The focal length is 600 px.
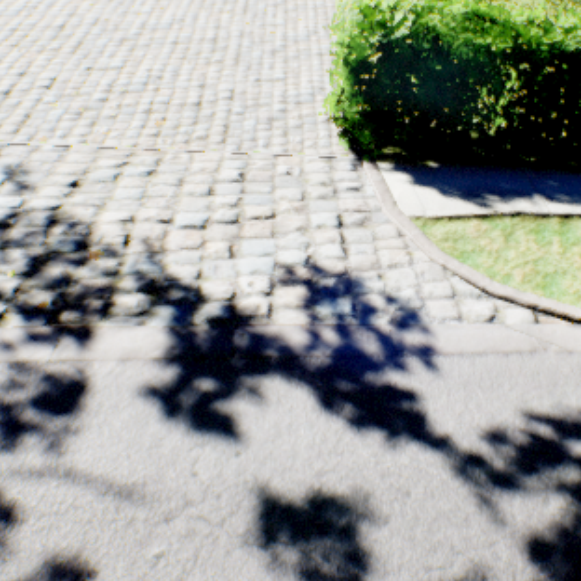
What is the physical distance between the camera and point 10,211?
6.60m

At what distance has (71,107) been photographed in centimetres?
857

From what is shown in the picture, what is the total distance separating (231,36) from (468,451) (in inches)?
351

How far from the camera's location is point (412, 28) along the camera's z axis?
6831mm

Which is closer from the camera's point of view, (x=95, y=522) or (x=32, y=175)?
(x=95, y=522)

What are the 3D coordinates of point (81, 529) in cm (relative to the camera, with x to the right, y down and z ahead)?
(-117, 135, 413)

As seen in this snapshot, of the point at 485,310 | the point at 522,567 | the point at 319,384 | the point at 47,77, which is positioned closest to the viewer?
the point at 522,567

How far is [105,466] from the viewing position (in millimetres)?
4439

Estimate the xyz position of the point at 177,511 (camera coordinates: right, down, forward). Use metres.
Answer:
(-0.64, 1.31, 4.19)

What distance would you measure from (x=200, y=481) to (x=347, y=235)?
9.90ft

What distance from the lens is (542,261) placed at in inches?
240

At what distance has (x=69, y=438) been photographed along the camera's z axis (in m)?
4.60

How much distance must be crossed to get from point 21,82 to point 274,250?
17.2ft

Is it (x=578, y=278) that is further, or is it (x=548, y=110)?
(x=548, y=110)

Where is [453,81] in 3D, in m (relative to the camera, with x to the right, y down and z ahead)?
(2.11, -2.72, 7.22)

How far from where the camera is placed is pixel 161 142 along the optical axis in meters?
8.03

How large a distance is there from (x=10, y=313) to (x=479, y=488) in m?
3.96

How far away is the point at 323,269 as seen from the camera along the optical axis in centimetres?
602

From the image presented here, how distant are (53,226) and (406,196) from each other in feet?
12.4

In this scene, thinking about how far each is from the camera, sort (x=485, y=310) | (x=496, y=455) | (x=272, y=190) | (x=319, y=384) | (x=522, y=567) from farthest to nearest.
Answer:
(x=272, y=190)
(x=485, y=310)
(x=319, y=384)
(x=496, y=455)
(x=522, y=567)

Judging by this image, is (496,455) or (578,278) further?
(578,278)

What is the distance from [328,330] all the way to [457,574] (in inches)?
85.3

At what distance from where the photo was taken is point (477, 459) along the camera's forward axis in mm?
4416
